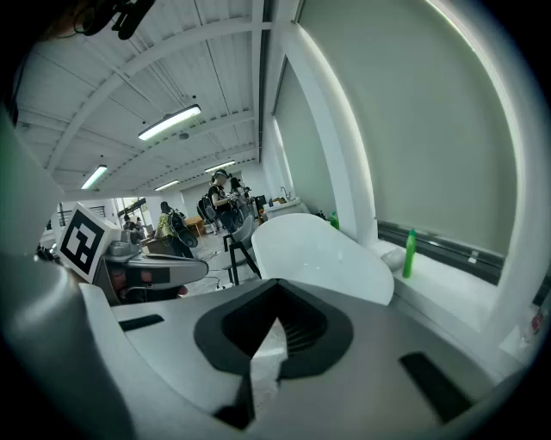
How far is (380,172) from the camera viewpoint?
620 millimetres

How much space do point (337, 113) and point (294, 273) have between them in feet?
4.45

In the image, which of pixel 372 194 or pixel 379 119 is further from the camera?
pixel 372 194

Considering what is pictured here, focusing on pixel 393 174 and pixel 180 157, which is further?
pixel 180 157

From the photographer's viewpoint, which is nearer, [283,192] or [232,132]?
[283,192]

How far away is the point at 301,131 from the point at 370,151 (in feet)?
3.50

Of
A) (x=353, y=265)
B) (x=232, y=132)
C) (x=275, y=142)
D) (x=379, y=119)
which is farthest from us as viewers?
(x=232, y=132)

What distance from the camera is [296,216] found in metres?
1.42

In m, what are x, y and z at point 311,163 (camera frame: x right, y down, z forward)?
(0.416, -0.665, 1.478)

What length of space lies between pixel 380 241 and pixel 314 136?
1171mm

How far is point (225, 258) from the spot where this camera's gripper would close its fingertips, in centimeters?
136.9

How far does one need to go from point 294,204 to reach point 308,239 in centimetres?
59.4

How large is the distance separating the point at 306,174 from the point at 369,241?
121.5 cm

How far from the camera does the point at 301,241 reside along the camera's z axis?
1334mm

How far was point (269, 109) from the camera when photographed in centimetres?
203.5

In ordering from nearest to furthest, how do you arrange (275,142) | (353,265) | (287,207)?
1. (353,265)
2. (287,207)
3. (275,142)

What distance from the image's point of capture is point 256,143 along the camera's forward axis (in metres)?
3.72

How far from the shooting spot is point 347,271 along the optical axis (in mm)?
813

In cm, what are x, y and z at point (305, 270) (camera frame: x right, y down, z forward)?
(28.0, 51.2, 121.8)

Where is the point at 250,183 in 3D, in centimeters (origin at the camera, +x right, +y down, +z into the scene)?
(-92.1, -121.4, 436.0)

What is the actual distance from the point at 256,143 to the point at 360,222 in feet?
12.92

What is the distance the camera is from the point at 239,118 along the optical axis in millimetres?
2315

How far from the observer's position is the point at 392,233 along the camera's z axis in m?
0.77

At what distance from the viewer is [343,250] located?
32.89 inches

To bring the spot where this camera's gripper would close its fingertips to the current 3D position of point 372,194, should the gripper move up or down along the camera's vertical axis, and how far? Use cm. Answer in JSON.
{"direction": "up", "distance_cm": 21.2}

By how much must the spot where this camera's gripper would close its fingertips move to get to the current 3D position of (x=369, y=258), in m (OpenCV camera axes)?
(0.493, 0.155, 0.474)

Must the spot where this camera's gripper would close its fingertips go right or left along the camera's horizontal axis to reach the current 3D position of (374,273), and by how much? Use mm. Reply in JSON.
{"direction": "right", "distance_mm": 495}
